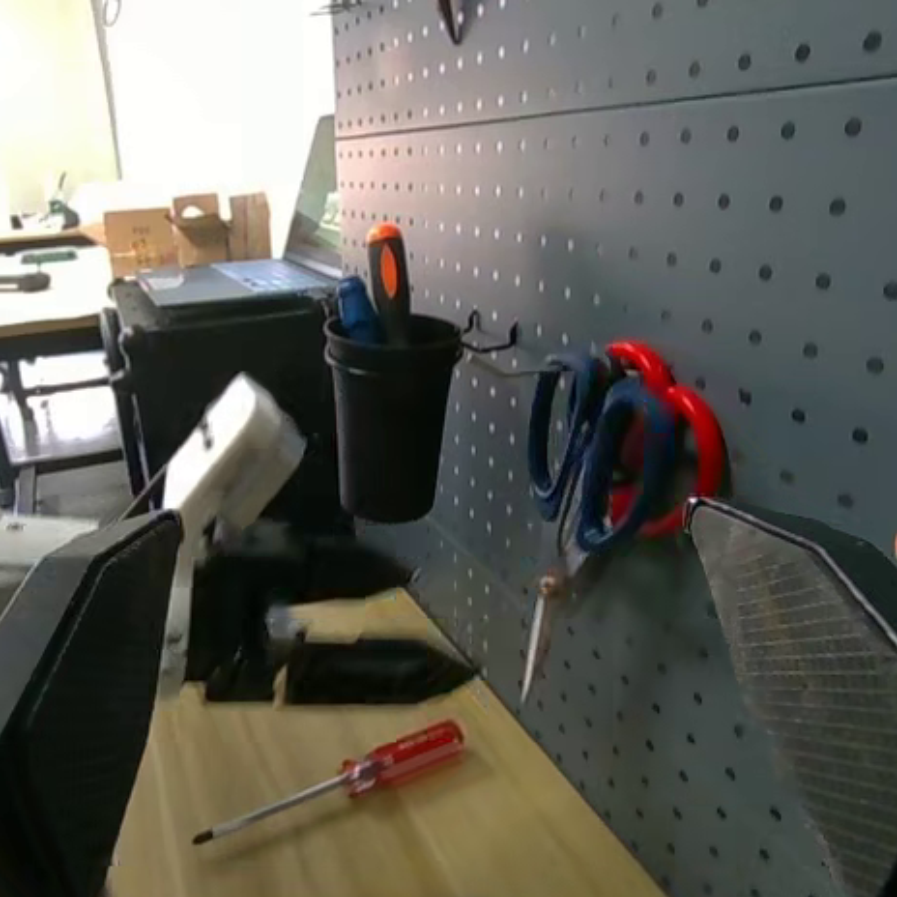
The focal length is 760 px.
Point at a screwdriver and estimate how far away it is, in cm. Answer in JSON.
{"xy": [414, 754], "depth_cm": 48.1}
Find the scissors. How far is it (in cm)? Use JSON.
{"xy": [617, 406], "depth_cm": 32.6}
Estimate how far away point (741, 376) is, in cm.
28.8
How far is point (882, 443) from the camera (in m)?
0.241
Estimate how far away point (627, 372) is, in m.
0.332
